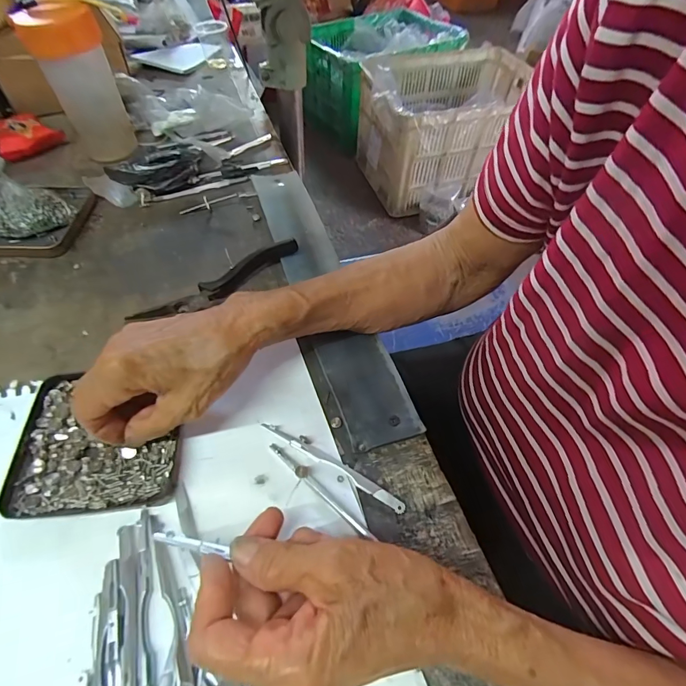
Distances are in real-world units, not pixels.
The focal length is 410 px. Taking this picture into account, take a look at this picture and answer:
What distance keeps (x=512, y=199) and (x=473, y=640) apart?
0.237 meters

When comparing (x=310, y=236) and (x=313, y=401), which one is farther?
(x=310, y=236)

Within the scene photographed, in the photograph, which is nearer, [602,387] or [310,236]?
[602,387]

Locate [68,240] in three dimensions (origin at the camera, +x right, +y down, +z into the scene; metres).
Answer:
(-0.267, -0.099, 0.385)

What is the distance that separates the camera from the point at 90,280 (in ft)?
1.182

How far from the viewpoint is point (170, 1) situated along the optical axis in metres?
0.803

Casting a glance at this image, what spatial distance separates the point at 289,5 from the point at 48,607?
64.1 cm

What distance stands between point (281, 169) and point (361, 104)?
128.2 centimetres

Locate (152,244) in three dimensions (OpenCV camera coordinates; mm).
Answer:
(-188, -97, 393)

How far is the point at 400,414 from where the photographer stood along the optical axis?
0.278 meters

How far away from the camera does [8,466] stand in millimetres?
245

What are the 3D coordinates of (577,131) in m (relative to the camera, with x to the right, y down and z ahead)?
(0.115, -0.104, 0.203)

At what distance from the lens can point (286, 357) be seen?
12.03 inches

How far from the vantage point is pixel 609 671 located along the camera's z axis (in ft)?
0.553

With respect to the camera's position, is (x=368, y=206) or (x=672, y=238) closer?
(x=672, y=238)

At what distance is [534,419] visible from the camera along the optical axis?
250mm

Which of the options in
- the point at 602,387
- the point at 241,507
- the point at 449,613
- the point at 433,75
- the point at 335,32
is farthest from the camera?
the point at 335,32

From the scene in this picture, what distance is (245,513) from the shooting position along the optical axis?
240 millimetres

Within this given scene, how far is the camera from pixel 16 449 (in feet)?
0.823

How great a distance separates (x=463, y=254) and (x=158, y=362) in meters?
0.228

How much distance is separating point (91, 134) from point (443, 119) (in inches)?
43.48

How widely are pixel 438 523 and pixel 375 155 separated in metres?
1.587

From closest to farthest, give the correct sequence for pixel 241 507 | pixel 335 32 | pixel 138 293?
1. pixel 241 507
2. pixel 138 293
3. pixel 335 32
